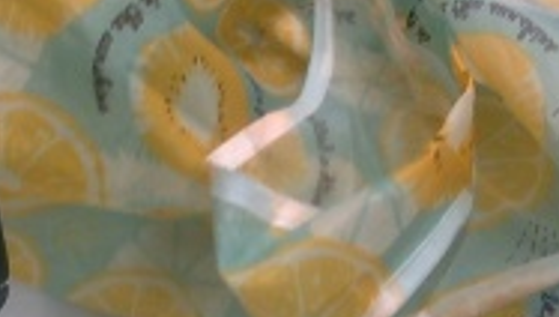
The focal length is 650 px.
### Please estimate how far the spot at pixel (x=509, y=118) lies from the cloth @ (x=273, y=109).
About 2.8 in.

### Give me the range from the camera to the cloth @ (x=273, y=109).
About 7.9 in.

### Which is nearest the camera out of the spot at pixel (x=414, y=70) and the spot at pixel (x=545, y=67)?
The spot at pixel (x=545, y=67).

